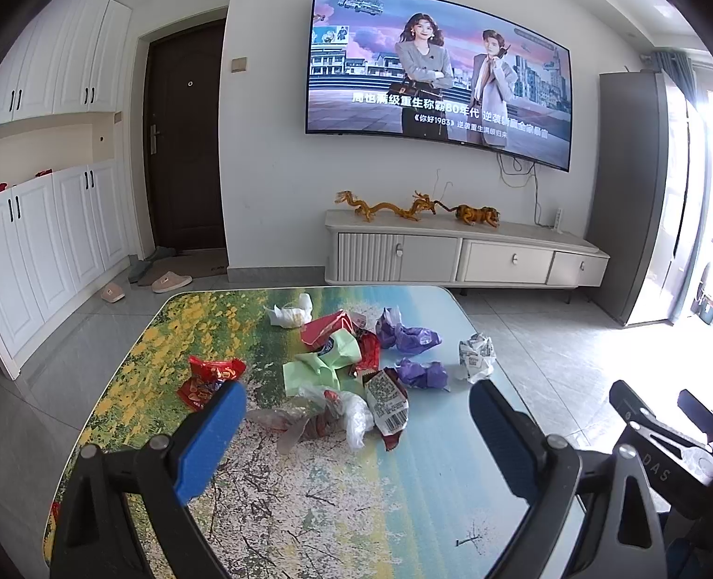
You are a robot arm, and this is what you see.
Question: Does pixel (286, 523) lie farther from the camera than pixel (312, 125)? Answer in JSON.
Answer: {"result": false}

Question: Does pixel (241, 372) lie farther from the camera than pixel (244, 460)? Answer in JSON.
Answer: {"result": true}

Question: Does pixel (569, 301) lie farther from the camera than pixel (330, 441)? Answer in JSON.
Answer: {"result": true}

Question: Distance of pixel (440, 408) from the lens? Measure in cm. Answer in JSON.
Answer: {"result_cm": 30.6}

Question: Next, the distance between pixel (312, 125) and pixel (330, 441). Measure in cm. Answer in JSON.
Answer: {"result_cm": 131.7}

